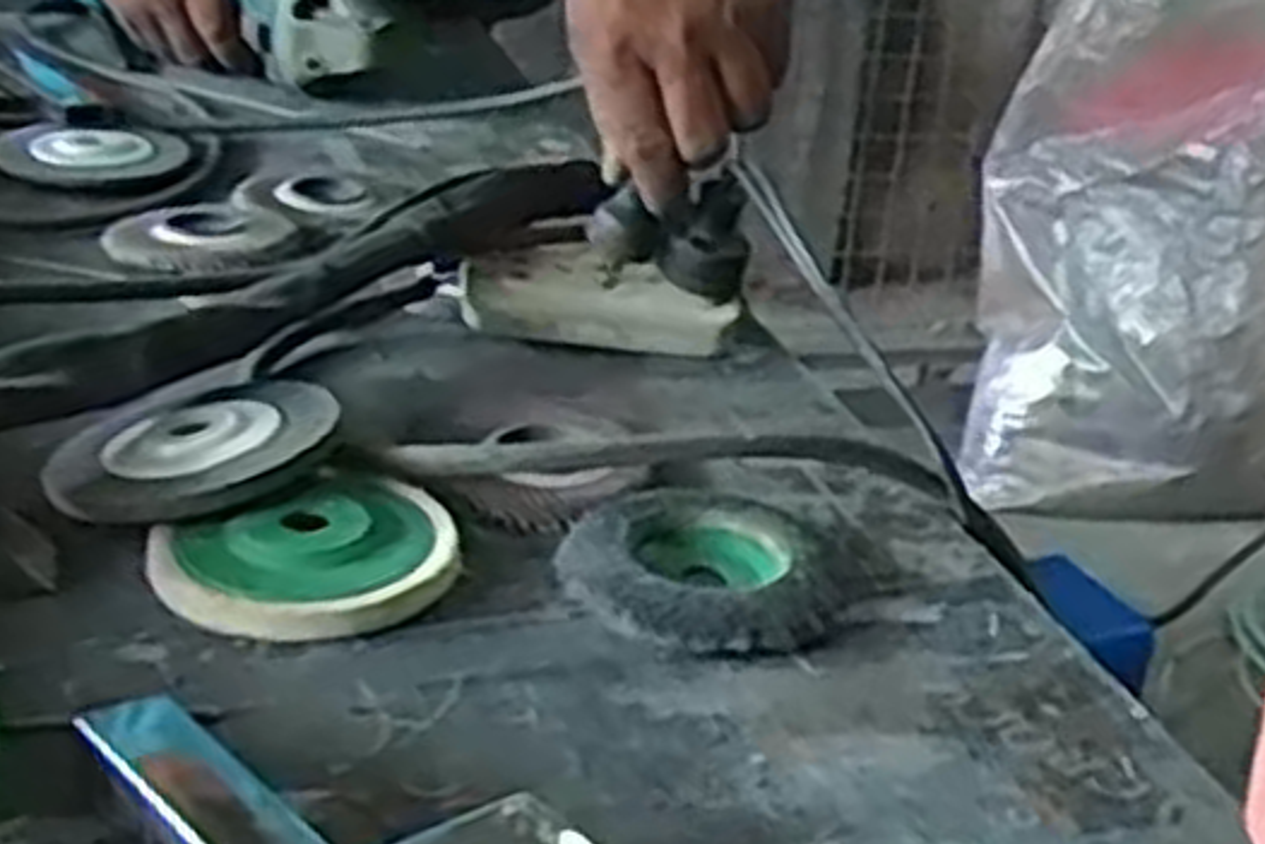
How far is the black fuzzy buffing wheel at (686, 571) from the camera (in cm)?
55.9
